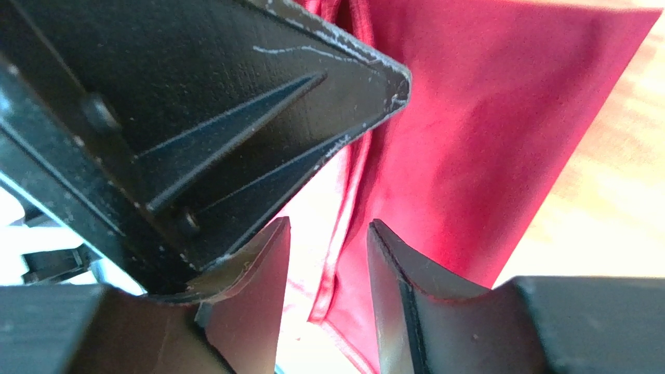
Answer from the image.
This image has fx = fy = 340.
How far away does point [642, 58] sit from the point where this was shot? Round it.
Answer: Close to 10 cm.
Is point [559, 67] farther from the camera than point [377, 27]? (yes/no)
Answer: No
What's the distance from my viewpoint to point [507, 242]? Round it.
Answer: 14 cm.
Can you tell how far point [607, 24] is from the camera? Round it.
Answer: Roughly 10 cm from the viewpoint.
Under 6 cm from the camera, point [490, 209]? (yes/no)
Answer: No
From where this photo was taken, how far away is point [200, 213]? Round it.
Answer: Depth: 9 cm.
